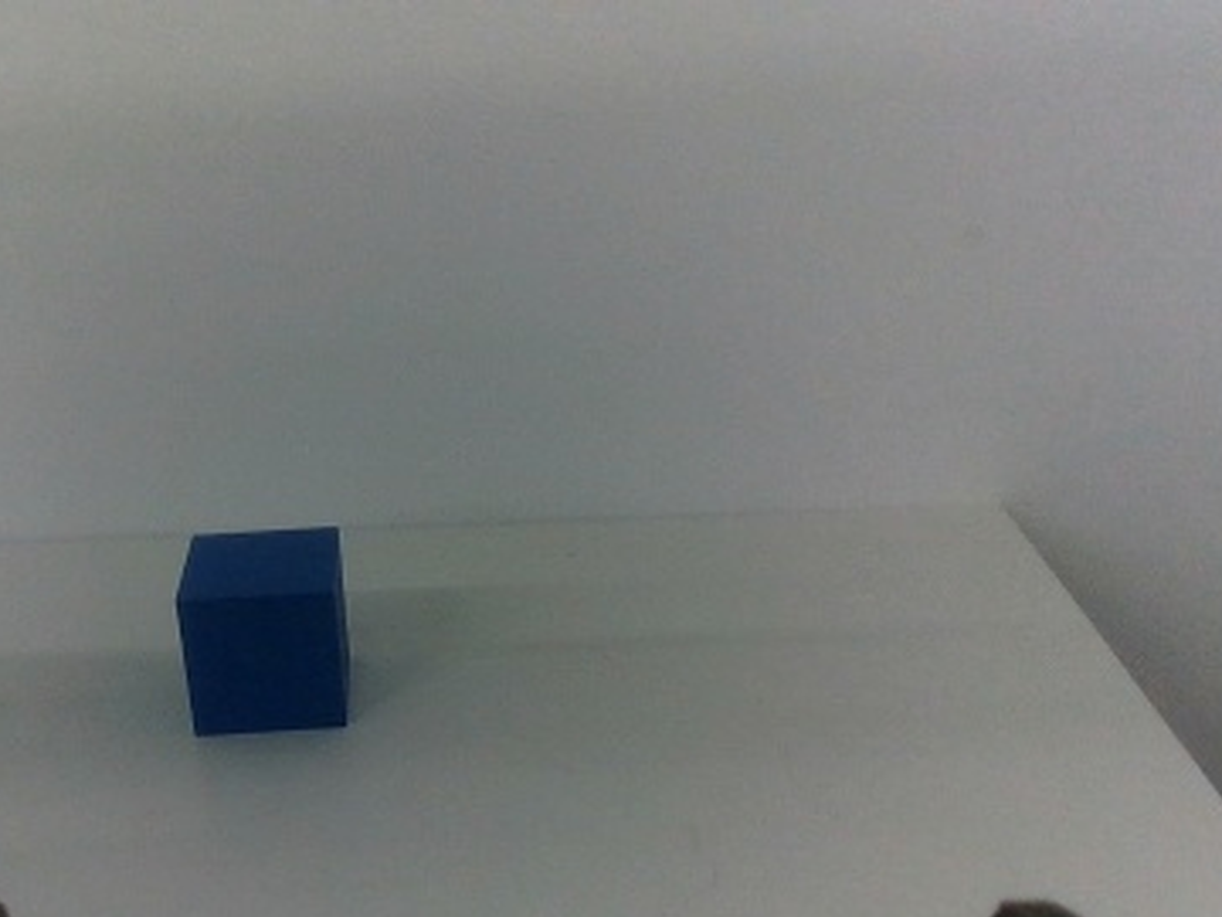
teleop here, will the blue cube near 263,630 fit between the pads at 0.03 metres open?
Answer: No
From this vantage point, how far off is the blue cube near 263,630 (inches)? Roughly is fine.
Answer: Approx. 19 inches
